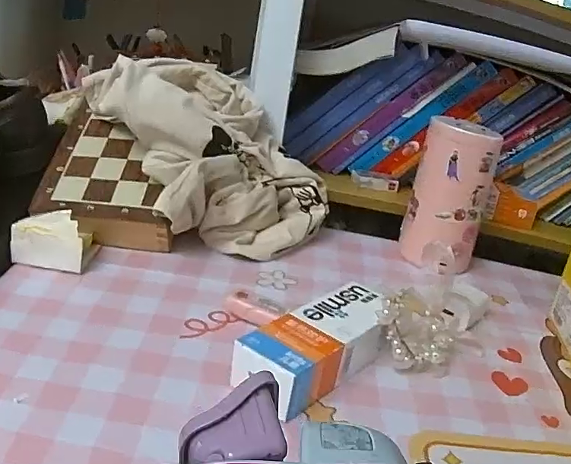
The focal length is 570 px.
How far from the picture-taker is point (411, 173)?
739 mm

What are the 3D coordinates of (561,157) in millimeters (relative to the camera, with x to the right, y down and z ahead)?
(373, -115, 713)

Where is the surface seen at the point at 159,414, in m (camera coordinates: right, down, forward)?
(-0.083, 0.116, 0.350)

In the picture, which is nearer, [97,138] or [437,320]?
[437,320]

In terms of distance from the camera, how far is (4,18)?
717 millimetres

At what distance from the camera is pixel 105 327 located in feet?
1.417

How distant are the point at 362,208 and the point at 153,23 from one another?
0.480 m

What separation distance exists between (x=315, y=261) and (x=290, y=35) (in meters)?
0.251

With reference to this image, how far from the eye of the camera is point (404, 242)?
63.1 centimetres

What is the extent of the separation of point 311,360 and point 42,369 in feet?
0.631

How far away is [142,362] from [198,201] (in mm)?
194

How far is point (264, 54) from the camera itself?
0.614 m

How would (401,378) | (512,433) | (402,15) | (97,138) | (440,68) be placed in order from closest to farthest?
(512,433)
(401,378)
(97,138)
(440,68)
(402,15)

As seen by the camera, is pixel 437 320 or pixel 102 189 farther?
pixel 102 189

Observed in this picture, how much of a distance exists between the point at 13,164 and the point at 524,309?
1.867 ft

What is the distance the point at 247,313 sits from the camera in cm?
46.0

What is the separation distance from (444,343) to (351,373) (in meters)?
0.084

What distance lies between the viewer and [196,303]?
0.484 meters

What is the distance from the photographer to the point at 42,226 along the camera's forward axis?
19.56 inches

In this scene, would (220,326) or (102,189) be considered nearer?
(220,326)

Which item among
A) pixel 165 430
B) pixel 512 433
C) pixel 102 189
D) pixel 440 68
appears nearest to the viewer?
pixel 165 430

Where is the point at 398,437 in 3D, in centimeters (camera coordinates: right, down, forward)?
(7.7, 13.7, 35.9)

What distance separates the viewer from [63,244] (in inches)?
19.51
